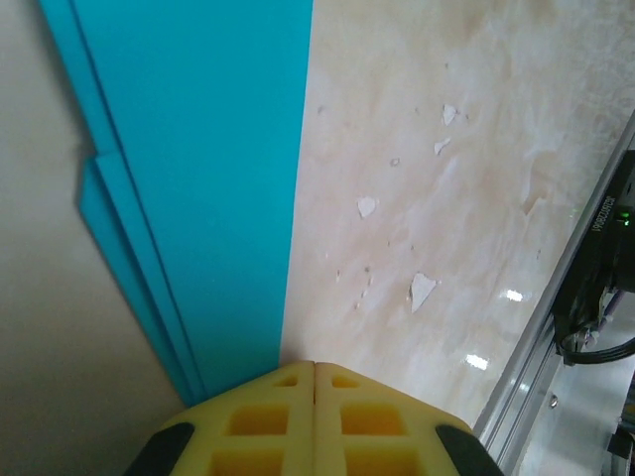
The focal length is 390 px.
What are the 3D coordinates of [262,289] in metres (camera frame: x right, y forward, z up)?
(-0.010, 0.079, -0.010)

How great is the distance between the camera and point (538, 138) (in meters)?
0.182

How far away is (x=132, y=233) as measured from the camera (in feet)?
0.198

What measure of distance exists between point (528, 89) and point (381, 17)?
0.103m

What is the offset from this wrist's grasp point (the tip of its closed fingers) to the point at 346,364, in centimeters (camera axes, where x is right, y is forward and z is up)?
(0.9, 1.3, 0.1)

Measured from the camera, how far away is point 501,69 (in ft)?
0.471

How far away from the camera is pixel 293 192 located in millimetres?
81

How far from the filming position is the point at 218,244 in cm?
7.0

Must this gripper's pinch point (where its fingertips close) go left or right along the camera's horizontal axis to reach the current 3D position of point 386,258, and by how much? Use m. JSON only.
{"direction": "right", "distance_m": 0.021}

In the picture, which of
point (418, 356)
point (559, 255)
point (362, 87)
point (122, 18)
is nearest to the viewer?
point (122, 18)

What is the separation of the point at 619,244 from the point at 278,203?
1.001 ft

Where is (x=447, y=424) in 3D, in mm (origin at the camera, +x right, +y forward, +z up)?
(23, 64, -30)

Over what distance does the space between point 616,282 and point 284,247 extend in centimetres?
31.4

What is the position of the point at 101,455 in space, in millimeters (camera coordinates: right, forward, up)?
(-35, 65, -36)

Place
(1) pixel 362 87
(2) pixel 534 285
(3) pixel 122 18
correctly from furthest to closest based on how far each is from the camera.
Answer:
(2) pixel 534 285 → (1) pixel 362 87 → (3) pixel 122 18

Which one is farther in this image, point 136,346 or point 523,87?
point 523,87

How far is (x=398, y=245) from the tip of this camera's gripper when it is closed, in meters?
0.047

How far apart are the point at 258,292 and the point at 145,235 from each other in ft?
0.084

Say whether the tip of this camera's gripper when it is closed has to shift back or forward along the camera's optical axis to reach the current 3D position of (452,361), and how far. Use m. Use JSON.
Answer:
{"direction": "forward", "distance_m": 0.062}

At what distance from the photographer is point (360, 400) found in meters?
0.073

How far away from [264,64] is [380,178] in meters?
0.046

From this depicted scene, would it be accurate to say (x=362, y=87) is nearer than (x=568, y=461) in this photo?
Yes

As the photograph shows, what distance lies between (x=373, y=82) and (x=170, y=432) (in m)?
0.087

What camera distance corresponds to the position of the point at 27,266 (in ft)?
0.175

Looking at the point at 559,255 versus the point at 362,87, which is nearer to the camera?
the point at 362,87

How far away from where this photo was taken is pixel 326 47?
0.084m

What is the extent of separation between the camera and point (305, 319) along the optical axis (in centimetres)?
9.3
